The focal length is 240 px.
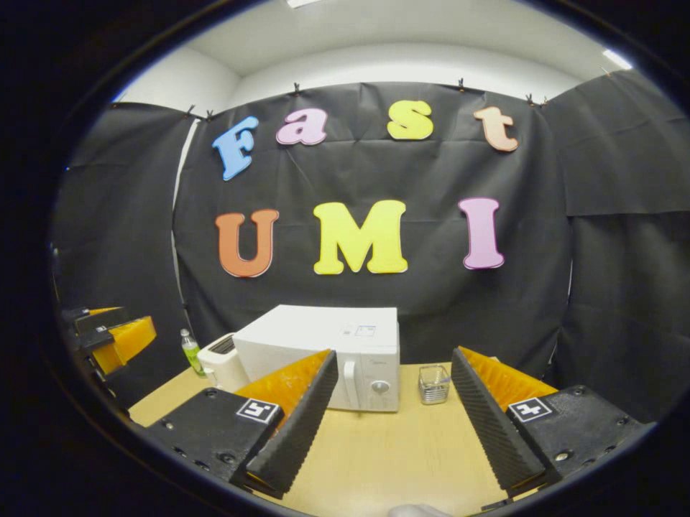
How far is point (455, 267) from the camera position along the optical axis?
0.777m

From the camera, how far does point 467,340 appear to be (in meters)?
0.770

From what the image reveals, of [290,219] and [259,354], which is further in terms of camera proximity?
[290,219]

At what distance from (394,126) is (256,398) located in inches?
41.20

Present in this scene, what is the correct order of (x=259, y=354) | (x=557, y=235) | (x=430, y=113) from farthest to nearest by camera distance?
(x=430, y=113) > (x=557, y=235) > (x=259, y=354)

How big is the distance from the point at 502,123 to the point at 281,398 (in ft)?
4.061

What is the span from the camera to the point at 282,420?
0.068m

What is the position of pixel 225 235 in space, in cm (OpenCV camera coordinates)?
(-53.3, -11.3, 91.5)

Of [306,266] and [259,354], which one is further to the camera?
[306,266]

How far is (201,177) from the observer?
36.11 inches

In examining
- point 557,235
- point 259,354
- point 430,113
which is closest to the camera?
point 259,354

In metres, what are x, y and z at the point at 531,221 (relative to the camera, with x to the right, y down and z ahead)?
(0.740, -0.181, 0.694)

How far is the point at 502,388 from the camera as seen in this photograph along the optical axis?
7.1cm

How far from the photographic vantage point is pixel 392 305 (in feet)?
2.752

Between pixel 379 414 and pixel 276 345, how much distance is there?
0.341m

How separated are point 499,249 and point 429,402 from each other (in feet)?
2.200

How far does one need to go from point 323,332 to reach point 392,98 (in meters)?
1.104

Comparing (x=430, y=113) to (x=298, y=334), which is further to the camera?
(x=430, y=113)

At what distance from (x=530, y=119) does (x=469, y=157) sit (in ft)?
1.670

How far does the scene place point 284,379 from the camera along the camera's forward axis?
10.5 cm

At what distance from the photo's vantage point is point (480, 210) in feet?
2.450

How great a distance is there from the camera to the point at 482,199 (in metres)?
0.743

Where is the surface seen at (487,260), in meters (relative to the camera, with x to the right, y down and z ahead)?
(0.531, 0.005, 0.746)
